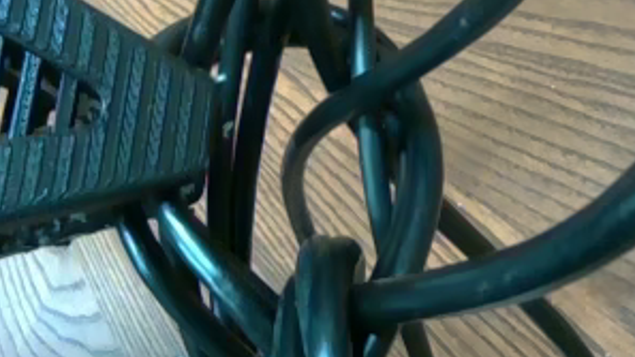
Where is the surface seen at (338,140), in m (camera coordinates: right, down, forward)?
(0.010, -0.018, 0.326)

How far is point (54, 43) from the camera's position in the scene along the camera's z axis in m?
0.09

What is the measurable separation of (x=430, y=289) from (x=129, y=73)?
50mm

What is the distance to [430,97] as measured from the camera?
0.30 metres

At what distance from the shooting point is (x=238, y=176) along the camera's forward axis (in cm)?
10.8

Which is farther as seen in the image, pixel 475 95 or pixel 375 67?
pixel 475 95

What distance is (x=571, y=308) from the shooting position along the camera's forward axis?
0.23m

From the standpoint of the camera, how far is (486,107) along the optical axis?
0.28m

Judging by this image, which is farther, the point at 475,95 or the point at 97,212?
the point at 475,95

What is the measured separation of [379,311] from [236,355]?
0.03 m

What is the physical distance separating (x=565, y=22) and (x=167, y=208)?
0.741ft

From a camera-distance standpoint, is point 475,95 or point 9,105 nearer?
point 9,105

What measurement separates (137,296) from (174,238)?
27.7 centimetres

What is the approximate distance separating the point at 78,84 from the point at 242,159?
0.087 feet

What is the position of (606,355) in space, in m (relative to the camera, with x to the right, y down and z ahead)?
(0.090, 0.055, 0.215)

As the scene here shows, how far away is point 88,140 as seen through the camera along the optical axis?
0.09m

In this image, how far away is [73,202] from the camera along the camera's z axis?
92 mm

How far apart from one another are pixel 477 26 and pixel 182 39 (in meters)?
0.05

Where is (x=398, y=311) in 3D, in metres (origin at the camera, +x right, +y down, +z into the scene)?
(0.009, 0.015, 0.081)

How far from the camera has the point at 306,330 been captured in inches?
3.04

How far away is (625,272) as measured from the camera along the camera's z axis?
0.726 ft
